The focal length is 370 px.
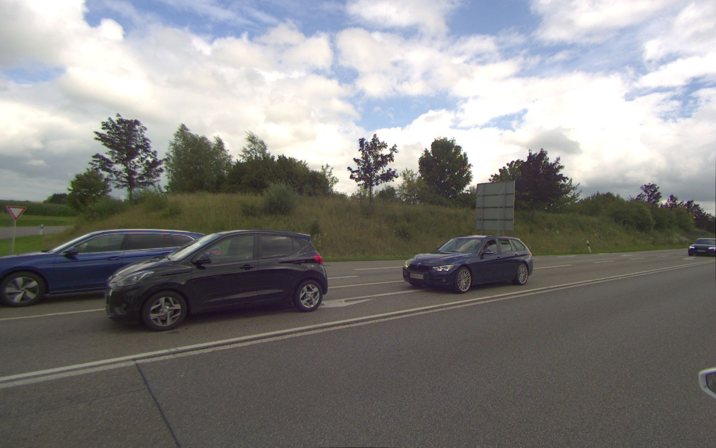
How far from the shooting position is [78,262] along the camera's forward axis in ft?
24.9

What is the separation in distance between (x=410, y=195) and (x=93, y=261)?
3417 centimetres

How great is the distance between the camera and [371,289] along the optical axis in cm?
922

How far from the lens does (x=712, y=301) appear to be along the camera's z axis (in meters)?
8.26

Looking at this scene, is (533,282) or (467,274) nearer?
(467,274)

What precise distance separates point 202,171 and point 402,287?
37.2 metres

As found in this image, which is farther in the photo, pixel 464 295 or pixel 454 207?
pixel 454 207

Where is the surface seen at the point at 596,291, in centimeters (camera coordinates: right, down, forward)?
(603, 159, 938)

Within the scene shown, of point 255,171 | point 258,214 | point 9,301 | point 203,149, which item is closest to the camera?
point 9,301

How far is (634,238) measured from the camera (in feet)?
155

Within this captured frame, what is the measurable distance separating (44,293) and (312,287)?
19.7 feet

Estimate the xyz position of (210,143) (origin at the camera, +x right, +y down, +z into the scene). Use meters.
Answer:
(-17.18, -9.18, 42.04)

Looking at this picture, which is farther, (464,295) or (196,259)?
(464,295)

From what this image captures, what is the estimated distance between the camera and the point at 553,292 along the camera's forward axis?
910 cm

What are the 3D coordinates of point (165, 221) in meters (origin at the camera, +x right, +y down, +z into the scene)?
(-12.82, -0.34, 24.08)

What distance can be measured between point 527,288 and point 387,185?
30445 mm

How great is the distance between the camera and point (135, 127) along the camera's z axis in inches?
1284

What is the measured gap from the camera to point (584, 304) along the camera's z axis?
7692 mm

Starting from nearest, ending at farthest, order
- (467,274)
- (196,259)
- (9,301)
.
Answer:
(196,259)
(9,301)
(467,274)

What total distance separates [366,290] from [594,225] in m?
47.7

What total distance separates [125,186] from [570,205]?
2276 inches

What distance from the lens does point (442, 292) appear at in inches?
354

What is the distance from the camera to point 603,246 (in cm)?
3459
